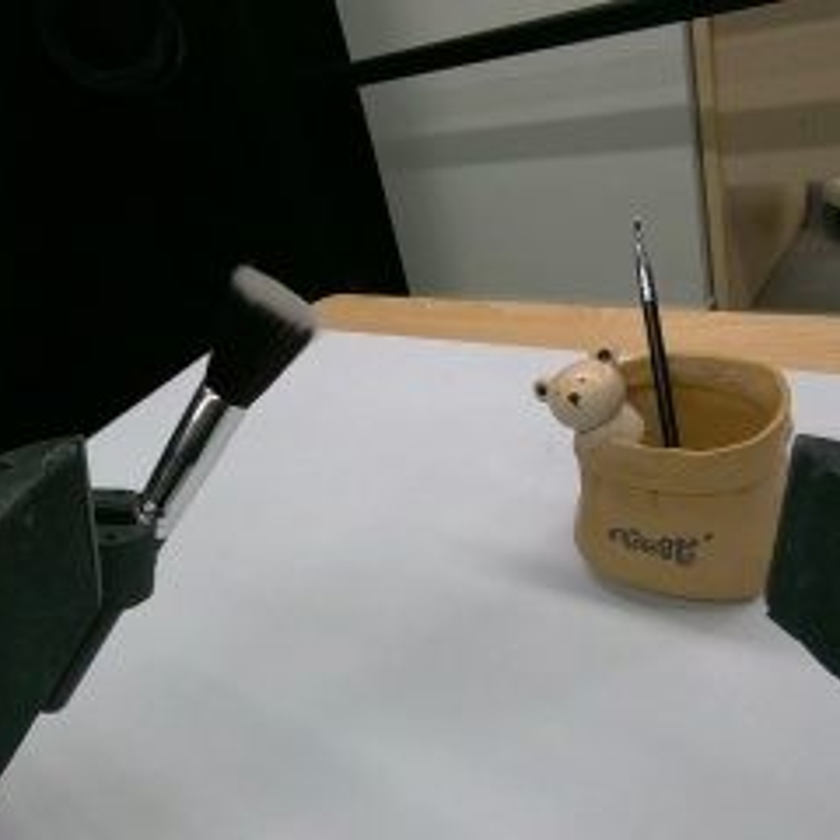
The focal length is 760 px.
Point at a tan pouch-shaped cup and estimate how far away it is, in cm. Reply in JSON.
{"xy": [680, 505], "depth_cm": 27.3}
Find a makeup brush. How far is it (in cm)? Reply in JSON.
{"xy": [267, 320], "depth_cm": 19.1}
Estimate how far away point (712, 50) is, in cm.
129.4
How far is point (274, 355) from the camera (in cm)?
19.3
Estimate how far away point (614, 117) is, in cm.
141.8
